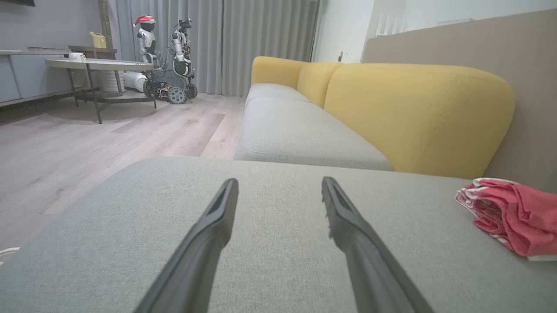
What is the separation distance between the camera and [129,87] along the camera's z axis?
294.8 cm

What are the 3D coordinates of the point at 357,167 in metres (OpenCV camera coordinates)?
(0.276, 0.003, 0.742)

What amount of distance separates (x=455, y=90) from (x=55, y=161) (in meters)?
1.80

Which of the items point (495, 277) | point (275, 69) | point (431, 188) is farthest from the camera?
point (275, 69)

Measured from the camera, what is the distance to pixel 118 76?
2538 millimetres

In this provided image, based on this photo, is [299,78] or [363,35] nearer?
[363,35]

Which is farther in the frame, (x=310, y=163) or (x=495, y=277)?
(x=310, y=163)

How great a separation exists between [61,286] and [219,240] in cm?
26.5

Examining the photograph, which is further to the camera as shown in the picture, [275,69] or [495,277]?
[275,69]

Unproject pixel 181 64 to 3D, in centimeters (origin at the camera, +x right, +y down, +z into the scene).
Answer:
(-117.6, -124.0, 256.0)

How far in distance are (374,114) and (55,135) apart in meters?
1.97

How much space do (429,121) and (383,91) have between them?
31.1 cm

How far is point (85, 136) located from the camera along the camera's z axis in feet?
4.60

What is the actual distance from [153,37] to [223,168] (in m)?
3.47

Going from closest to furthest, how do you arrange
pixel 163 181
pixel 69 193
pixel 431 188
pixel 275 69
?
pixel 163 181 < pixel 431 188 < pixel 69 193 < pixel 275 69

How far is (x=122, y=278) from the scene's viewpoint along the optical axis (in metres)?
0.23

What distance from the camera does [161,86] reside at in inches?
104.02

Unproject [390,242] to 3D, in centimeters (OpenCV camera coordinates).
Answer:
(16.5, 11.2, 31.1)

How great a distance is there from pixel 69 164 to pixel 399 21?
2.45 meters

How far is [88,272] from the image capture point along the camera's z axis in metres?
0.23

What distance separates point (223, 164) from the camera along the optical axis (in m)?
0.50

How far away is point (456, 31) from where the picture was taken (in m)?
0.92

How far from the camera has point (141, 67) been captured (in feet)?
5.89
